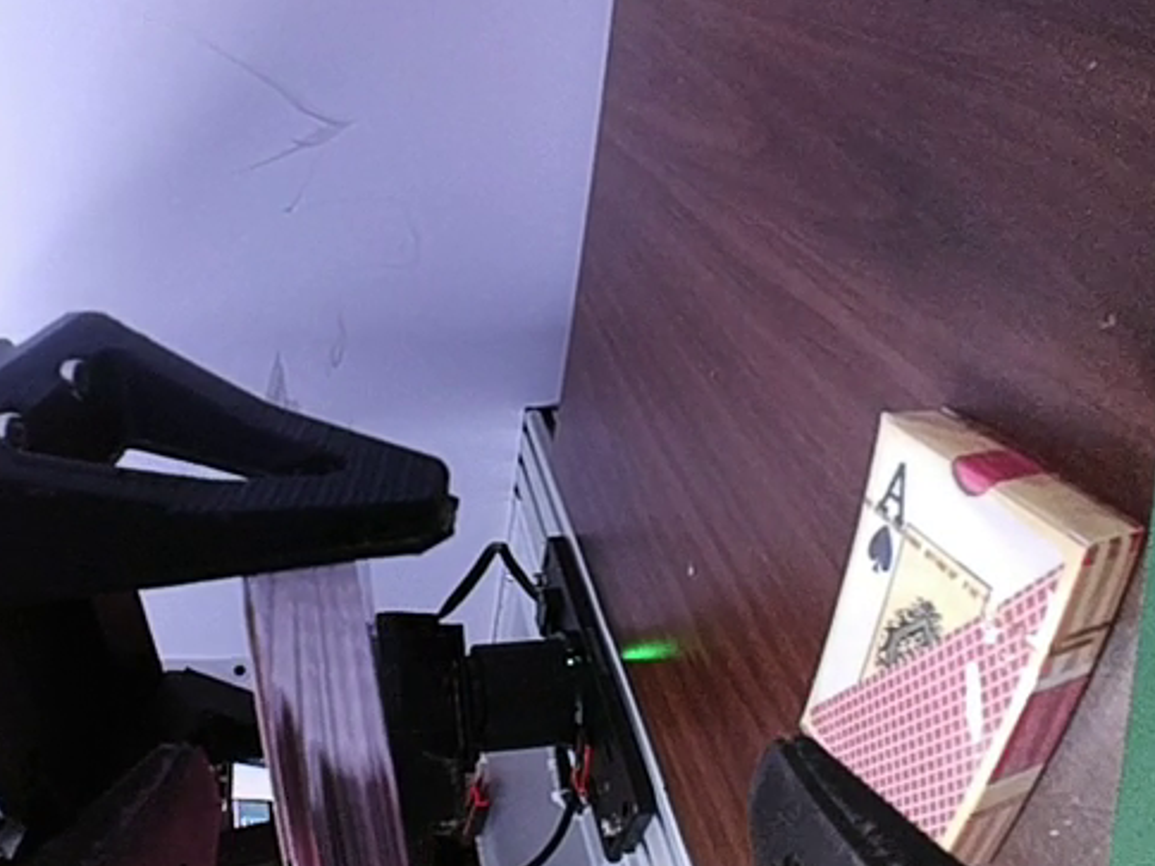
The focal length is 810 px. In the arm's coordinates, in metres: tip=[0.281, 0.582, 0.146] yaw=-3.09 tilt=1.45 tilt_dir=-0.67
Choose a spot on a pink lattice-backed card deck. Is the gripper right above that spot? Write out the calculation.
Pink lattice-backed card deck: at (989, 571)
Going straight down, the gripper lands at: (1128, 671)
Offset right in the image ≈ -0.017 m
Offset up in the image ≈ 0.024 m
Image right, in the arm's axes = (cos(yaw), sin(yaw)) = (cos(-3.09), sin(-3.09)) = (-0.999, -0.052)
Image up, in the arm's axes = (-sin(yaw), cos(yaw)) = (0.052, -0.999)
Move = offset right × image right + offset up × image up = -0.017 × (-0.999, -0.052) + 0.024 × (0.052, -0.999) = (0.018, -0.023) m
New position = tip + move = (0.281, 0.582) + (0.018, -0.023) = (0.299, 0.559) m
Length of the move = √(0.018² + (-0.023)²) = 0.029 m
Lined up (within 0.02 m)? 0.029 ≥ 0.02, so no
